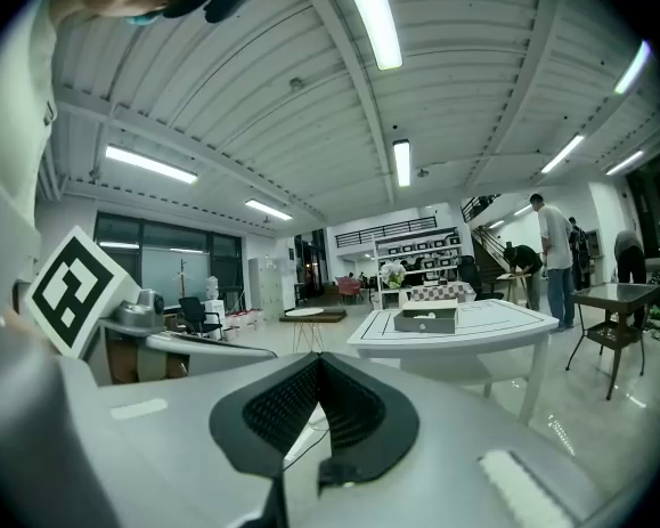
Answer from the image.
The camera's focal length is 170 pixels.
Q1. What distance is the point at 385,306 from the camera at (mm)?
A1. 4024 mm.

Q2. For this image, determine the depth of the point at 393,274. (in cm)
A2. 91.7 cm.

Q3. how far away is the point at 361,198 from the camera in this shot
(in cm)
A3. 388.7 cm.

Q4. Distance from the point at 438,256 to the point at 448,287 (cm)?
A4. 152.7 cm.

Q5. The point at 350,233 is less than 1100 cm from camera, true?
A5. Yes.

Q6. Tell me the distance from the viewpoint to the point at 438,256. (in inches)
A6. 133.2 in.

